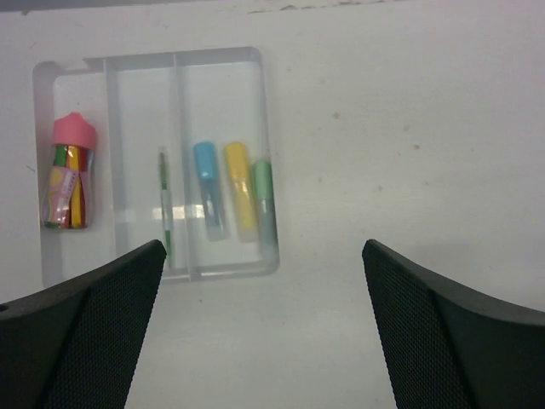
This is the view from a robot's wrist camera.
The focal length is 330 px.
lateral delta fingertips to the shallow white plastic tray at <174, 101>
(A) left: 116 mm (B) right: 116 mm
A
How much does the wrist need to advance for the fingertips to be even with the blue highlighter at <205, 149>?
(A) 146 mm (B) 360 mm (C) 230 mm
C
What is the distance between the camera and the shallow white plastic tray?
(A) 406 mm (B) 852 mm
A
lateral offset of the blue highlighter at <205, 149> from the gripper fingers?
(A) right: 75 mm (B) left: 75 mm
B
gripper pushed 400 mm where it points... still short of the green highlighter at <261, 170>?
(A) Yes (B) No
B
